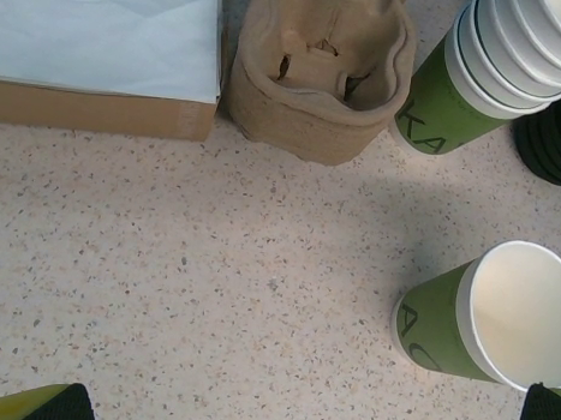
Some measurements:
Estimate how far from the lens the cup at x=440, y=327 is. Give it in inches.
Approximately 10.7 in.

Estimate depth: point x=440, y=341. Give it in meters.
Somewhere near 0.274 m.

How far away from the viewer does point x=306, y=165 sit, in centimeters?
36.9 cm, roughly.

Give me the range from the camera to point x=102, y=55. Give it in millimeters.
About 281 mm from the camera.

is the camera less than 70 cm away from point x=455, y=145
yes

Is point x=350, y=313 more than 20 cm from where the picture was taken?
yes

